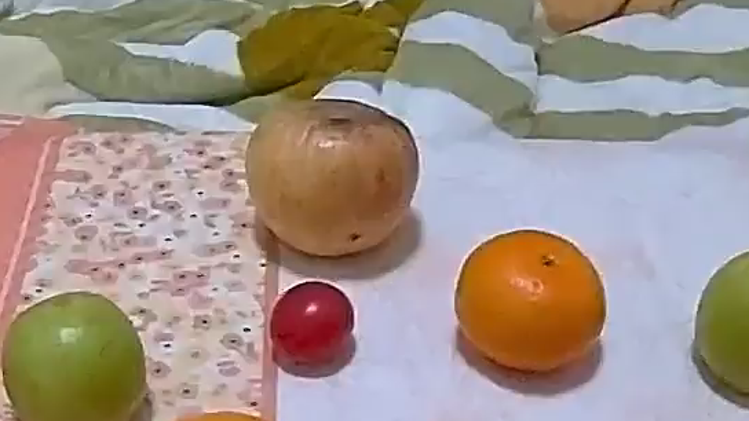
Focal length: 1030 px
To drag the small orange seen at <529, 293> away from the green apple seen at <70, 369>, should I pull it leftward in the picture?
no
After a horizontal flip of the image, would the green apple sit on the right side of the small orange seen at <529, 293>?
yes
